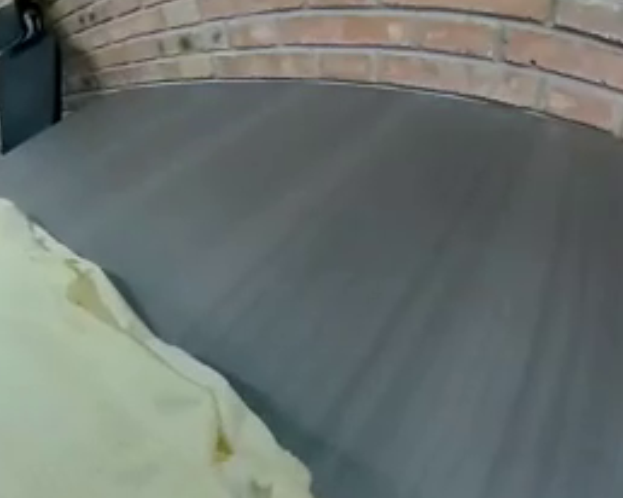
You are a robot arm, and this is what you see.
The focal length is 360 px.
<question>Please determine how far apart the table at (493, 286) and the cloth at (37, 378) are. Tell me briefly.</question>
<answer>About 314 millimeters apart.</answer>
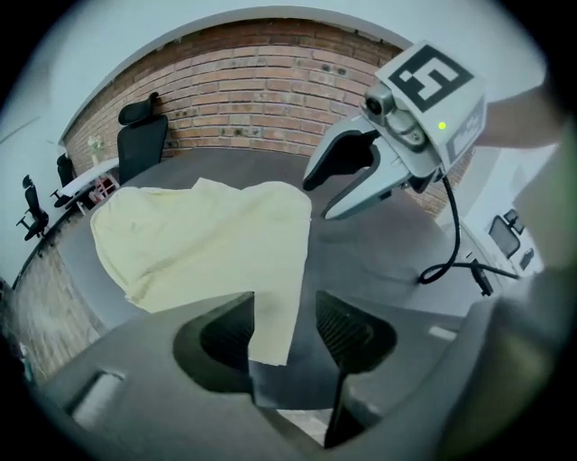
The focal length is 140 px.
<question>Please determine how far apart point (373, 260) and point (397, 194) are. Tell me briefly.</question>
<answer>About 469 millimeters apart.</answer>
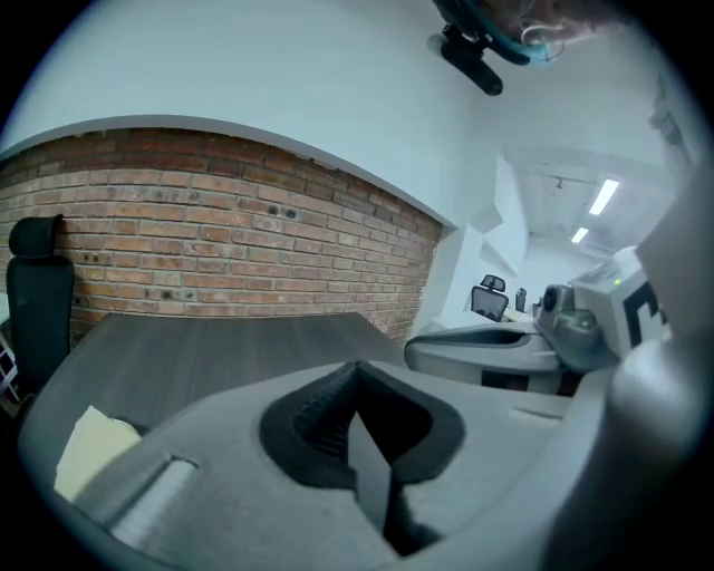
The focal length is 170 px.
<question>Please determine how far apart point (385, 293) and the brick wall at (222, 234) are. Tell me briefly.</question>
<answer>About 895 millimeters apart.</answer>
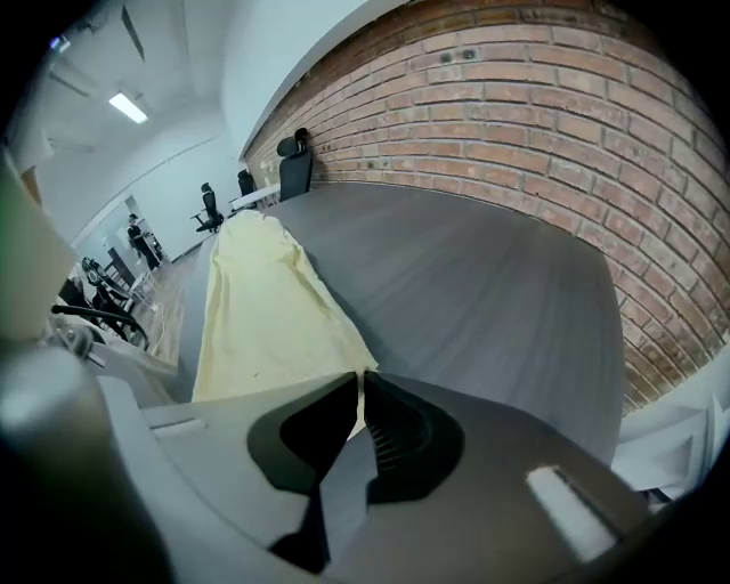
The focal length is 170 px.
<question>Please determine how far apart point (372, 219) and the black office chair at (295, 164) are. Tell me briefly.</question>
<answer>About 964 millimeters apart.</answer>
